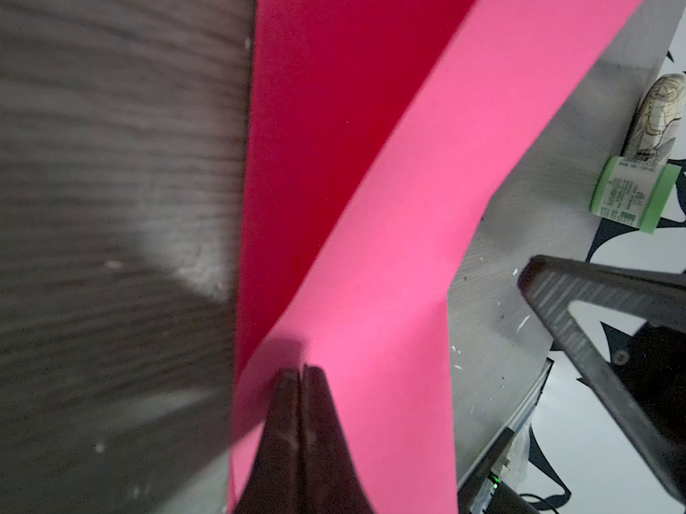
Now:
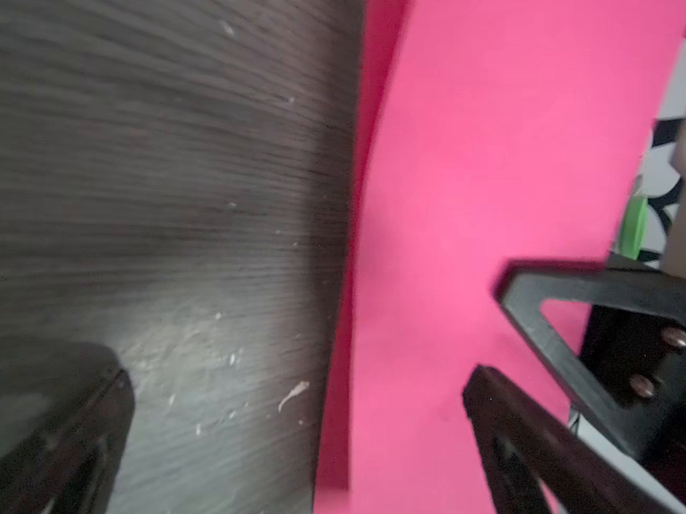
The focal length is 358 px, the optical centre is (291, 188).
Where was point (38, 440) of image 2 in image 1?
on the gripper
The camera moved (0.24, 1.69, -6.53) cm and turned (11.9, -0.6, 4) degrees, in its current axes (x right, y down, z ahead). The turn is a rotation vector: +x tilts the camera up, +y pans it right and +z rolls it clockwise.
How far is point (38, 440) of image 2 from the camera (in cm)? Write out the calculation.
Same point in image 1: it moves with the camera, so can't triangulate
Depth by eye ≈ 6.8 cm
